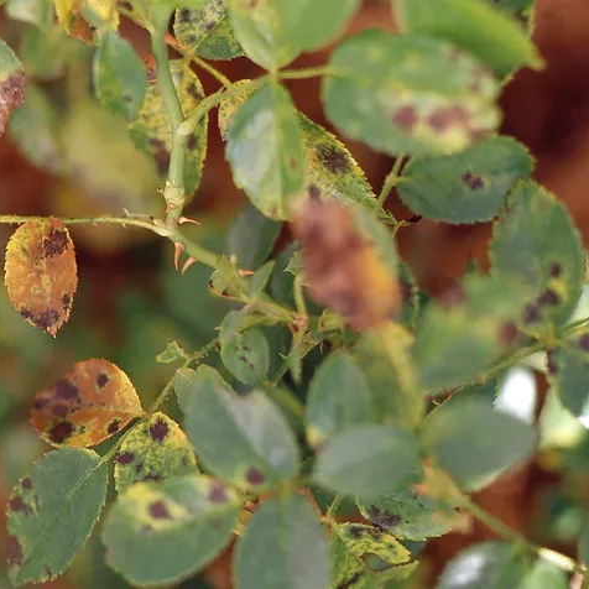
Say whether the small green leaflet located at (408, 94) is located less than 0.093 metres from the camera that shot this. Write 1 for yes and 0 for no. 0
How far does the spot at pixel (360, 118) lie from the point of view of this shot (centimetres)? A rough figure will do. 23 centimetres.
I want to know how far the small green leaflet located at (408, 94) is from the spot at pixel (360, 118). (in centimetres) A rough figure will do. 1 centimetre.
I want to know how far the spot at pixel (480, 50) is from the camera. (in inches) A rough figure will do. 9 inches.
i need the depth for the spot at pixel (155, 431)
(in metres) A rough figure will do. 0.29 metres.
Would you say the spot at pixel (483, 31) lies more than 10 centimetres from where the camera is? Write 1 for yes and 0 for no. 1
